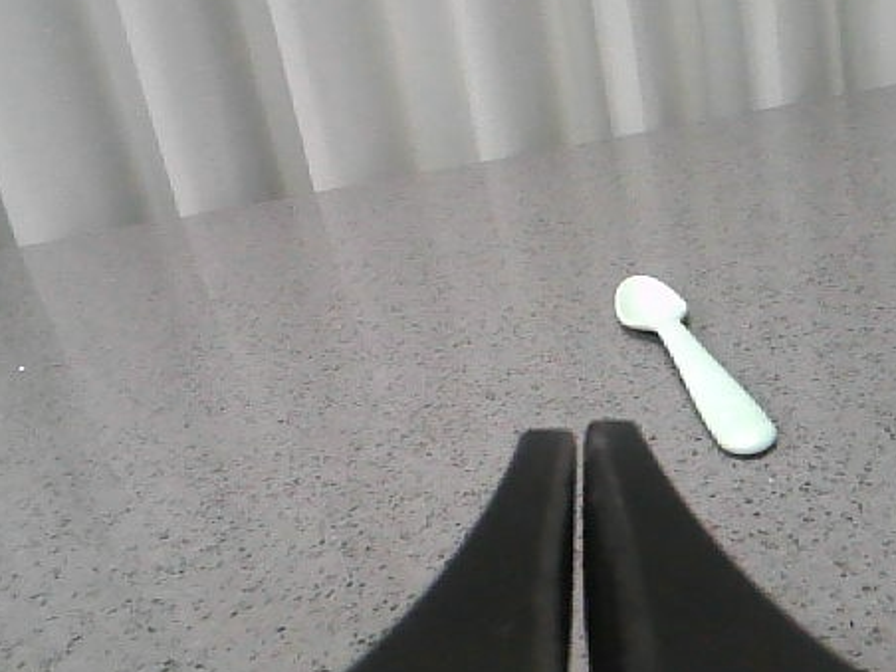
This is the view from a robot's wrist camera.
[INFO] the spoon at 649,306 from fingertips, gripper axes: right by 43 millimeters; down by 129 millimeters; forward by 327 millimeters
